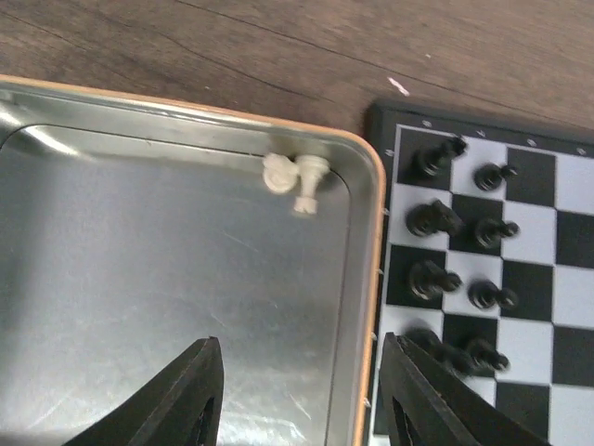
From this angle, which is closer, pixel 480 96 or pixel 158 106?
pixel 158 106

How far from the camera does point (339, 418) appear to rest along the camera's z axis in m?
0.178

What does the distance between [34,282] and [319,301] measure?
0.144 metres

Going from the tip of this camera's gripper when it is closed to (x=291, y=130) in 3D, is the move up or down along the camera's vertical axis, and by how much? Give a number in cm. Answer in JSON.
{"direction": "up", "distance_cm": 7.5}

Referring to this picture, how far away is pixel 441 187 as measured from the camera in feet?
0.637

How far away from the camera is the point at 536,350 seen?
0.191 metres

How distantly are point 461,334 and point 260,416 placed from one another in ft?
0.365

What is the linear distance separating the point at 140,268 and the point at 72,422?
7.9 cm

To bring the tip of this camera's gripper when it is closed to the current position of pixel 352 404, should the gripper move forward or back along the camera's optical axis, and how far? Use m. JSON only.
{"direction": "forward", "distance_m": 0.052}

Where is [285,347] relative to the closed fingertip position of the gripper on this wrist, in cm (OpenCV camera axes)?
(-0.9, 2.9, 9.4)

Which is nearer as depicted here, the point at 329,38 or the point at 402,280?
the point at 402,280

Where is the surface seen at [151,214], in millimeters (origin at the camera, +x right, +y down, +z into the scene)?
(-78, -6, 189)

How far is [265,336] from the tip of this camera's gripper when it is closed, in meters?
0.098

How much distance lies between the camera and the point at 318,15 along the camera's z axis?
215mm

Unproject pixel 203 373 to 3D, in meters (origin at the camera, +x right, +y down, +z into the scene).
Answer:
(-0.021, 0.032, 0.080)

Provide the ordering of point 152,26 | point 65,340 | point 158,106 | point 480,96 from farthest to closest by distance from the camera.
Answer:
point 480,96 → point 152,26 → point 65,340 → point 158,106

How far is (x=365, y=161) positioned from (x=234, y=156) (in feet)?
0.252

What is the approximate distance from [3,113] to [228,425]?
0.186 meters

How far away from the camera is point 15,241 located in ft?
0.589

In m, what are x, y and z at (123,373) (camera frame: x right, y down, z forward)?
(-0.088, 0.073, 0.179)

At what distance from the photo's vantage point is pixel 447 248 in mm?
191

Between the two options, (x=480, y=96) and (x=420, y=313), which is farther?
(x=480, y=96)

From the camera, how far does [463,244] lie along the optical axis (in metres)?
0.192

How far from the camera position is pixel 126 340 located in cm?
18.1

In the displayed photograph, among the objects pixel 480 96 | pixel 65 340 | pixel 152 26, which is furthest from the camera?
pixel 480 96

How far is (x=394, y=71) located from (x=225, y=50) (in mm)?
100

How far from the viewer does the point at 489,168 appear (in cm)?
19.5
